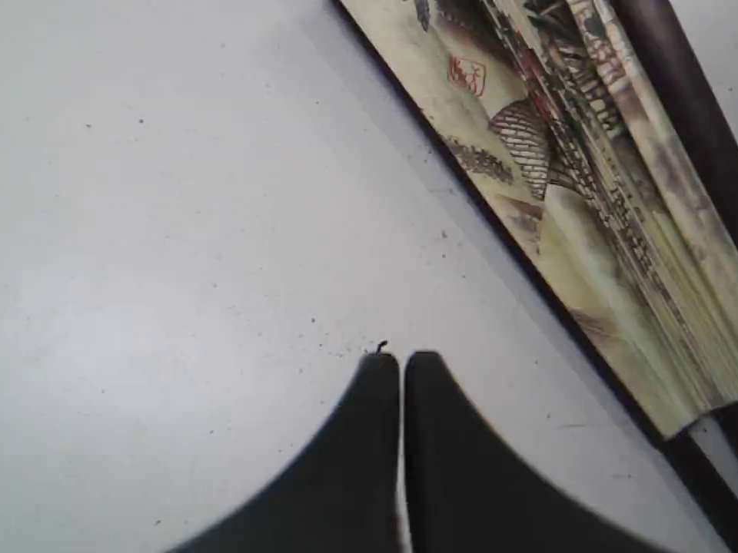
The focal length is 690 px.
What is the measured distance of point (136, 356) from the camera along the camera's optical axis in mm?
188

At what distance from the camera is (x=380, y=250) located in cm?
20.6

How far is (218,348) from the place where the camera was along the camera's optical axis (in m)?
0.191

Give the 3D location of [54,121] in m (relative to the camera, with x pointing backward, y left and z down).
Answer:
(-0.210, 0.094, -0.047)

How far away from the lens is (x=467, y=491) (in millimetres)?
74

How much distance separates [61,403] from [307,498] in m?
0.130

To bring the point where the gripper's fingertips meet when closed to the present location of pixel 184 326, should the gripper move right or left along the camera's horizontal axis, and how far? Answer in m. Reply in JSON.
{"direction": "left", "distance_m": 0.057}

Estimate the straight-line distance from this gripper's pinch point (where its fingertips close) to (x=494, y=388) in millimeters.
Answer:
80

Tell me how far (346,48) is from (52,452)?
150 mm

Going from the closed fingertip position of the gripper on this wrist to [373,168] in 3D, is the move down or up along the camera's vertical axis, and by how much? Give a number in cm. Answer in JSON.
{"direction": "up", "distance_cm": 5.6}

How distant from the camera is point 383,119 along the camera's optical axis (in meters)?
0.224

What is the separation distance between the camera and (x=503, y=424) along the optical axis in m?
0.193

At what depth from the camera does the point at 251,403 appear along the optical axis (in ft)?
0.611

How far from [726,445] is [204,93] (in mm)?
191

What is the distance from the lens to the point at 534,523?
0.216ft

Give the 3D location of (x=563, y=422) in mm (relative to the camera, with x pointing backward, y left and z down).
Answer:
(-196, -54, 41)

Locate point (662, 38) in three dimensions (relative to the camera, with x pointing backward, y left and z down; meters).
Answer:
(-0.248, -0.108, -0.088)

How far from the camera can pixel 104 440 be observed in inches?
7.04

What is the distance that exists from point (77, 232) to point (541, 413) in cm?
14.0

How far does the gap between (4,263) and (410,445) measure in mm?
145

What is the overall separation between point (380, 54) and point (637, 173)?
0.094 m

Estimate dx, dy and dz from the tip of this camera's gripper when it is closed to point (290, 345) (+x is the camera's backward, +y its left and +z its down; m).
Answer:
(-0.071, 0.028, -0.003)
